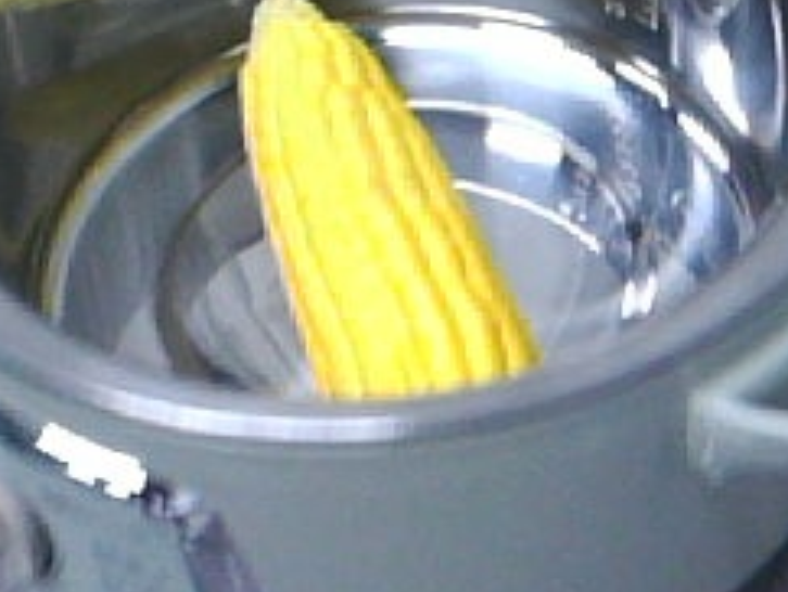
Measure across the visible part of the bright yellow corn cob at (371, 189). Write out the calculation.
Physical size ≈ 4.5 cm
Opposite edges: (267, 224), (443, 166)
Size in pixels = √((443 - 267)² + (224 - 166)²) = 185 px
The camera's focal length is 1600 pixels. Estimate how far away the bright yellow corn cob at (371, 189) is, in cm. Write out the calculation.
Depth = focal length × physical size / size in pixels = 1600 × 4.5 / 185 = 38.9 cm
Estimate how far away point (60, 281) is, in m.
0.42
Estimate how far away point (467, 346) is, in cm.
35.2
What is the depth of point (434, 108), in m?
0.48
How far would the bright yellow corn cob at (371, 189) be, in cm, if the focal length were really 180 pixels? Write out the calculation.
Depth = focal length × physical size / size in pixels = 180 × 4.5 / 185 = 4.4 cm
